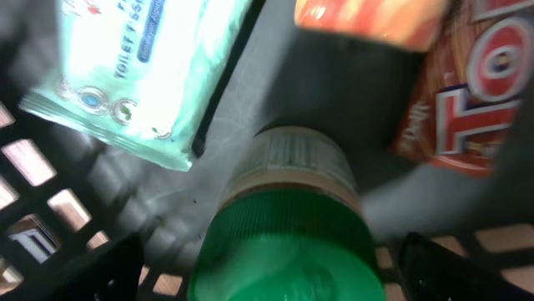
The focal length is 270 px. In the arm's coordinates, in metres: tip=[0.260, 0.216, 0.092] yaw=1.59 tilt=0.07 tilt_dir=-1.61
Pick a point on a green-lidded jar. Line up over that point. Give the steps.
Green-lidded jar: at (288, 250)
Where the gripper would land: (276, 156)
Gap right in the image ≈ 0.007 m
Gap up in the image ≈ 0.014 m (measured parallel to the ground, though from here the point appears below the landing spot)
Image right, in the arm's axes = (cos(yaw), sin(yaw)) = (cos(1.59), sin(1.59)) = (-0.019, 1.000)
Image up, in the arm's axes = (-sin(yaw), cos(yaw)) = (-1.000, -0.019)
Move = gap right × image right + gap up × image up = 0.007 × (-0.019, 1.000) + 0.014 × (-1.000, -0.019) = (-0.014, 0.007) m
New position = tip + move = (0.260, 0.216) + (-0.014, 0.007) = (0.246, 0.223) m
Length of the move = √((-0.014)² + 0.007²) = 0.016 m
Lined up before the move (within 0.02 m)? 0.016 < 0.02, so yes
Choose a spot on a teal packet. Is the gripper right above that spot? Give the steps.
Teal packet: at (145, 48)
Where the gripper would land: (276, 156)
Gap right in the image ≈ -0.056 m
Gap up in the image ≈ 0.060 m
Image right, in the arm's axes = (cos(yaw), sin(yaw)) = (cos(1.59), sin(1.59)) = (-0.019, 1.000)
Image up, in the arm's axes = (-sin(yaw), cos(yaw)) = (-1.000, -0.019)
Move = gap right × image right + gap up × image up = -0.056 × (-0.019, 1.000) + 0.060 × (-1.000, -0.019) = (-0.059, -0.057) m
New position = tip + move = (0.260, 0.216) + (-0.059, -0.057) = (0.201, 0.159) m
Length of the move = √((-0.059)² + (-0.057)²) = 0.082 m
Lined up (within 0.02 m)? 0.082 ≥ 0.02, so no
